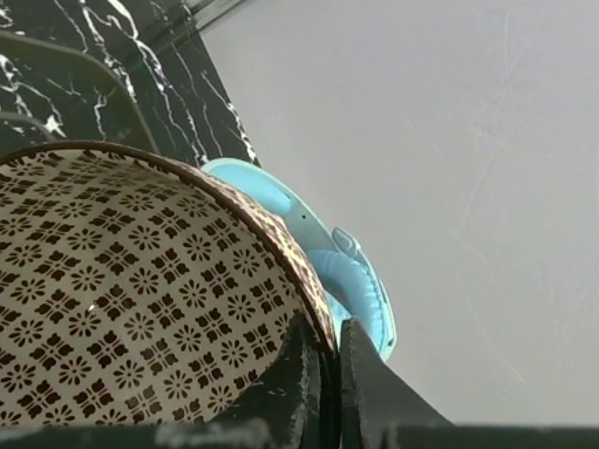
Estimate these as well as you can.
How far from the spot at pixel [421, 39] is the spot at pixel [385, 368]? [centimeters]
about 49.5 centimeters
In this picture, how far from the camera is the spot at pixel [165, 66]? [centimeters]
about 48.2 centimeters
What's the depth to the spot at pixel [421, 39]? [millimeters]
about 535 millimeters
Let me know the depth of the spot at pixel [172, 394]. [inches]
about 7.0 inches
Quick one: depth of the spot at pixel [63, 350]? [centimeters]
about 17.6 centimeters
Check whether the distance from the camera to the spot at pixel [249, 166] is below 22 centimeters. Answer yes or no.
no
